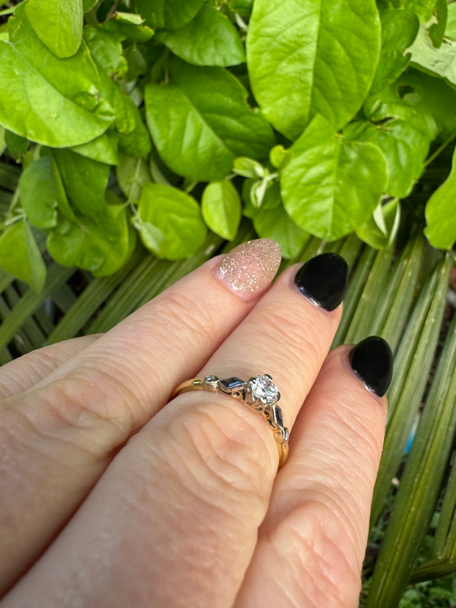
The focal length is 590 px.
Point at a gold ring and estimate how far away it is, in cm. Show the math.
Pixel: (251, 398)
Edges: (188, 380), (289, 433)
Size in pixels = √((289 - 188)² + (433 - 380)²) = 114 px
Real size ≈ 1.9 cm
Depth = focal length · real size / size in pixels = 590 · 1.9 / 114 = 9.8 cm
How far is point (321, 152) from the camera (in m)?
0.112
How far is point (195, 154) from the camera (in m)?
0.119
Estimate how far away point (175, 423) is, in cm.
9.1
